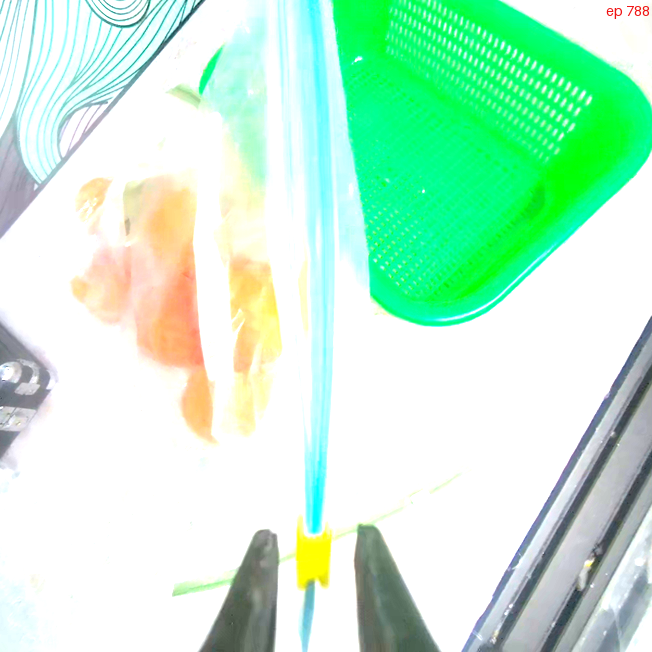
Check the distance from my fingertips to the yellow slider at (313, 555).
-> 0.9 cm
